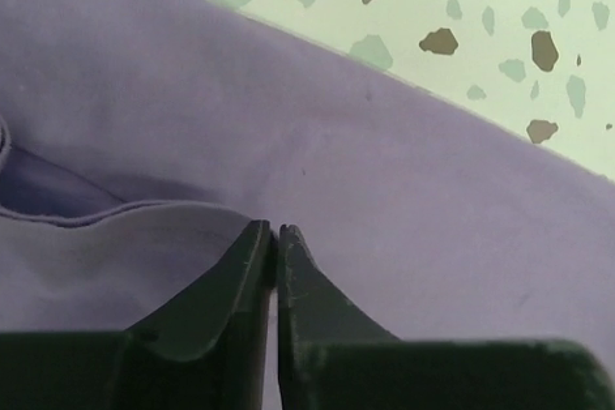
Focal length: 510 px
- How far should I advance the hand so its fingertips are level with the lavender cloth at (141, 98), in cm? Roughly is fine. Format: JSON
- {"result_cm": 3}
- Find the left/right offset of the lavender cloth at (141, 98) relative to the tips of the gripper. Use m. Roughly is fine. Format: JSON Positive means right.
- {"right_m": -0.04}
